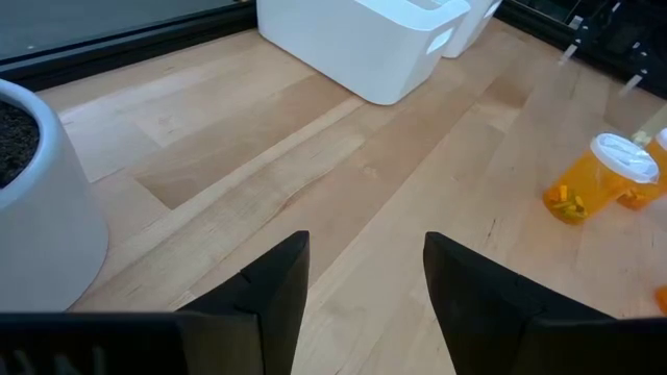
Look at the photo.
breadth of the orange bottle at pixel column 615, row 166	1.6 inches
farther one between the plant pot and the orange bottle at pixel column 615, row 166	the orange bottle
